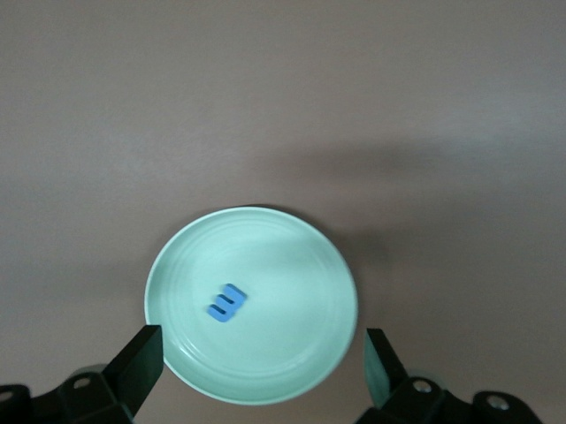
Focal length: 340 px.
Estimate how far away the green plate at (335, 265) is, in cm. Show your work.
Actual size ≈ 19.8 cm
Edge pixels: (209, 214), (294, 396)
Size in the image = √((294 - 209)² + (396 - 214)²) = 201 px
Distance = focal length × actual size / size in the image = 340 × 19.8 / 201 = 33.5 cm
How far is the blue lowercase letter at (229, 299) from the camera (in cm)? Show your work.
Actual size ≈ 3.7 cm
Edge pixels: (216, 318), (238, 288)
Size in the image = √((238 - 216)² + (318 - 288)²) = 37 px
Distance = focal length × actual size / size in the image = 340 × 3.7 / 37 = 34.0 cm
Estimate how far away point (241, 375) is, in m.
0.353
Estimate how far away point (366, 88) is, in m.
0.315
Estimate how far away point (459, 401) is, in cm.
10.6
